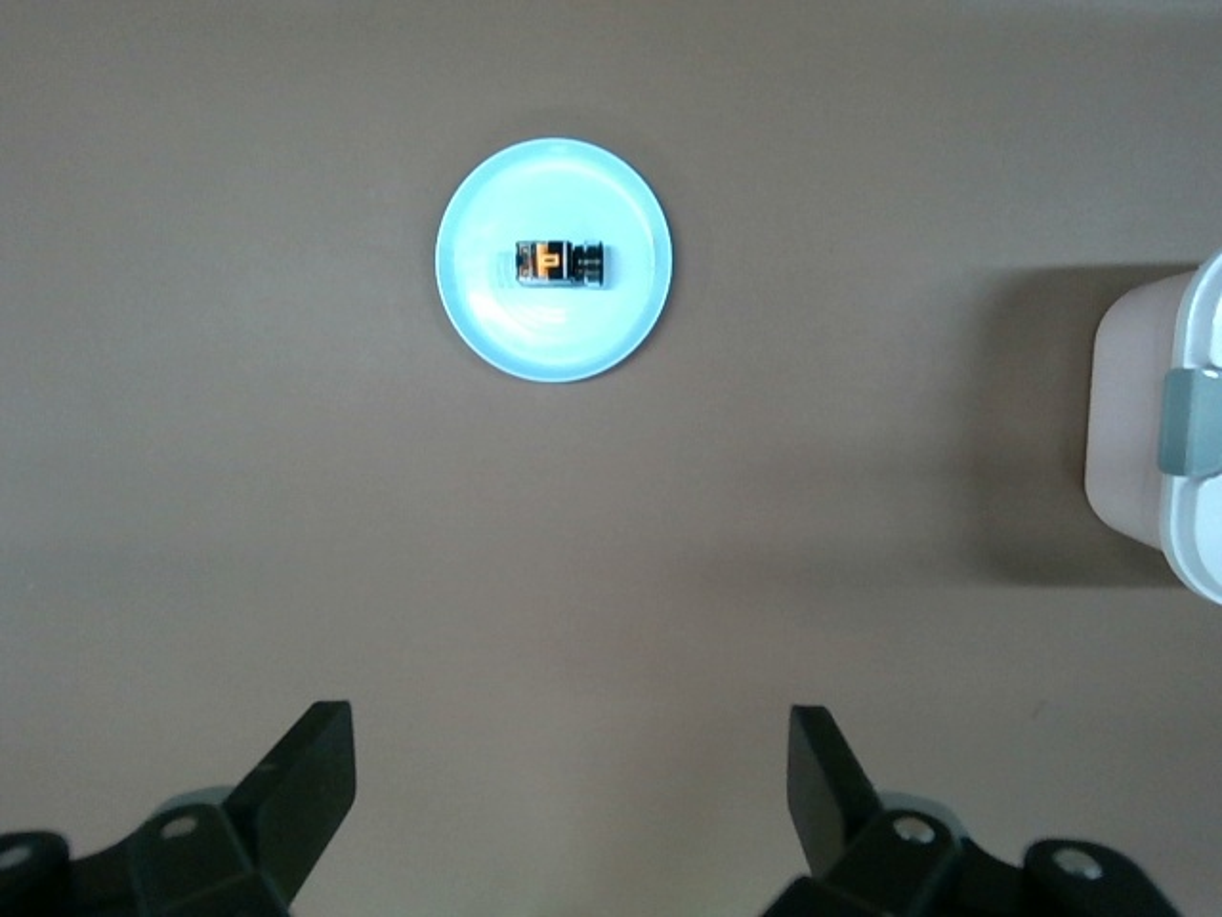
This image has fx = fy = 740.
- From this photo, how wide is the light blue plate?
(A) 3.7 inches (B) 7.3 inches
- (B) 7.3 inches
- Give the depth of the light blue plate relative to the camera.
(A) 15.7 inches (B) 23.0 inches (C) 10.7 inches
- (B) 23.0 inches
